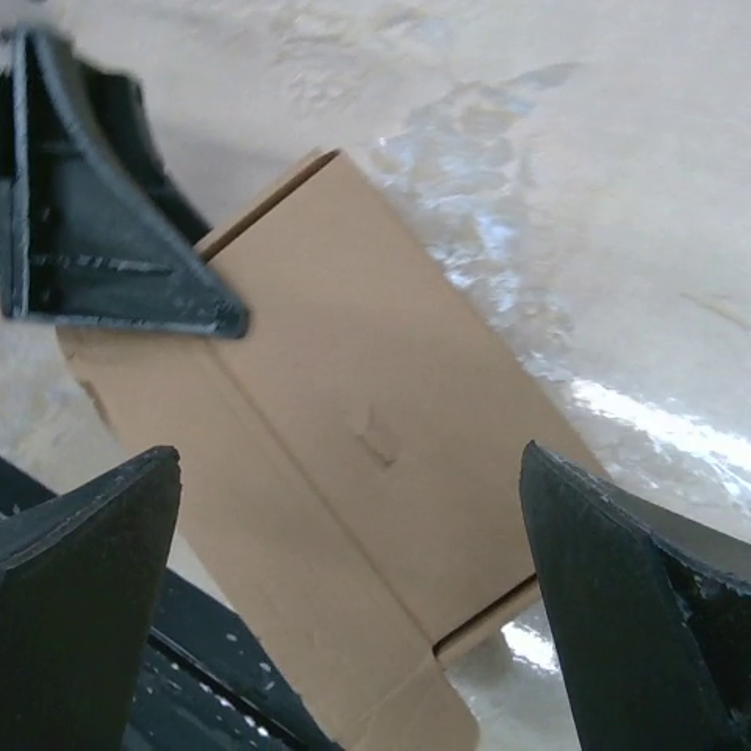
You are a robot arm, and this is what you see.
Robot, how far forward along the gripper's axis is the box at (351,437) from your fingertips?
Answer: 5.3 cm
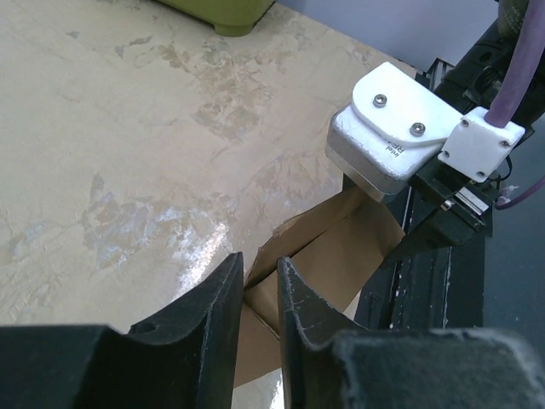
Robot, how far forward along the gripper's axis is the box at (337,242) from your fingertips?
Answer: 6.7 cm
